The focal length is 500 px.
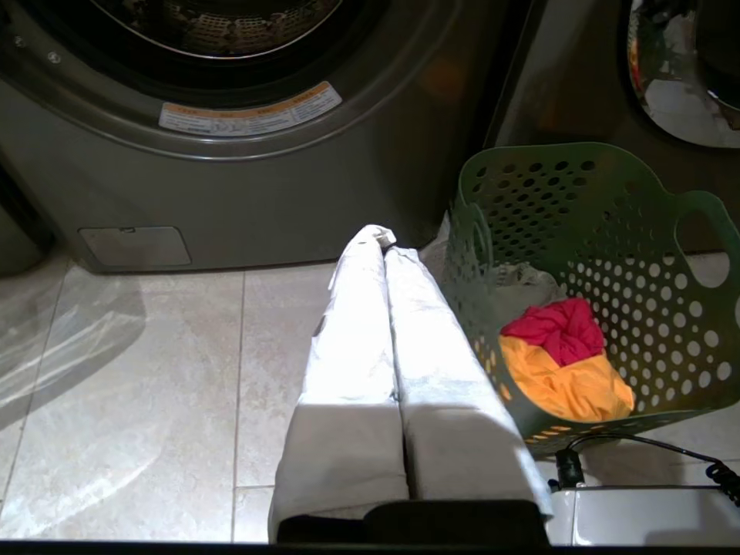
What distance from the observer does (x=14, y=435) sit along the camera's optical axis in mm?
732

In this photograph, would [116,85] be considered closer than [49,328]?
Yes

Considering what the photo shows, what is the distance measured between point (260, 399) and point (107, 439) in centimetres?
23.9

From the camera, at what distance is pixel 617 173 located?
0.73 meters

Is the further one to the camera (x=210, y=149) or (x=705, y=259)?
(x=705, y=259)

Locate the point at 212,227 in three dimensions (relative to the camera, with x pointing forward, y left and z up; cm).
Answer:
(80.1, 25.5, 8.1)

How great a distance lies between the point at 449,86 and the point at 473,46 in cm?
5.8

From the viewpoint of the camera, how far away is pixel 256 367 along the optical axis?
2.705 ft

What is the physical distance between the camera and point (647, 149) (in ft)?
2.45

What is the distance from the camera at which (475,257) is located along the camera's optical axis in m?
0.59

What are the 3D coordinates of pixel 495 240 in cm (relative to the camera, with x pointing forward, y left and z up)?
(85.9, -20.8, 6.3)

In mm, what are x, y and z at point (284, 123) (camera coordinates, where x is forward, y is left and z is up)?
(678, 117, 209)

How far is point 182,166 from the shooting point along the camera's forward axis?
681 mm

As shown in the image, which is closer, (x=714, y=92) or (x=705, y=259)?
(x=714, y=92)

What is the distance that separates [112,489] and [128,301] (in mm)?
319

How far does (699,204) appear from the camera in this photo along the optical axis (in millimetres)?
617

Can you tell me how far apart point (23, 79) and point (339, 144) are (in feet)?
1.27

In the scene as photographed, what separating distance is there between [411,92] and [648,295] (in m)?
0.42

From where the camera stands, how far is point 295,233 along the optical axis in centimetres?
84.6

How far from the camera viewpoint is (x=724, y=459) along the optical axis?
0.81 m

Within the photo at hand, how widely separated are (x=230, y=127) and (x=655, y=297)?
2.002 feet
